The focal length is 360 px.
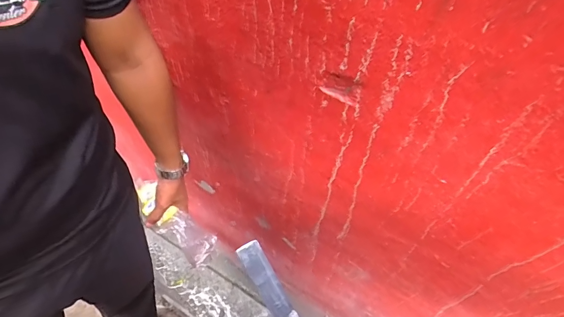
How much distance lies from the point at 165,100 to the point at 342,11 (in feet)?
1.127

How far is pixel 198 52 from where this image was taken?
1.623 feet

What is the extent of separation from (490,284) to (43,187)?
597 millimetres

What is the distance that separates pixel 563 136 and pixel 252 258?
299 millimetres

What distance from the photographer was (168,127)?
0.612 meters

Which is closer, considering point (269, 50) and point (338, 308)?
point (269, 50)

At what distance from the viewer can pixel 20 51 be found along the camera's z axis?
1.091 feet

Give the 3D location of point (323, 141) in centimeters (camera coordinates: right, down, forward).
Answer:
(5.7, -2.2, 48.4)

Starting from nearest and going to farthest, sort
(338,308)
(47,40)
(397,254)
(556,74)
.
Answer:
(556,74) < (47,40) < (397,254) < (338,308)

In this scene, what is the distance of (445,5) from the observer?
27.4cm

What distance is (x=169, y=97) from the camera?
0.574 m

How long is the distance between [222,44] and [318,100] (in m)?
0.143

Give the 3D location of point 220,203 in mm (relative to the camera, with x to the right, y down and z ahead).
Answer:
(-153, 113, 894)

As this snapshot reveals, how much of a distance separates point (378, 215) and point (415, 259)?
0.107 metres

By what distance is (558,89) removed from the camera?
0.268 meters

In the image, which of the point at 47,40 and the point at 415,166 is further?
the point at 415,166

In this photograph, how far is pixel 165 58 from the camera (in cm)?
55.0

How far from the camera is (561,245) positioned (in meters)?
0.375

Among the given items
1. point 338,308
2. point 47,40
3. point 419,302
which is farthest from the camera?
point 338,308

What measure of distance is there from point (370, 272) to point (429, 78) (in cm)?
46.8

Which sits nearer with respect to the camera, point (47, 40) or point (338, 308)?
point (47, 40)

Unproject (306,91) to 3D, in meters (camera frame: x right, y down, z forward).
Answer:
(0.030, -0.080, 0.430)

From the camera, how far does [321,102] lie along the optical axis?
1.418ft
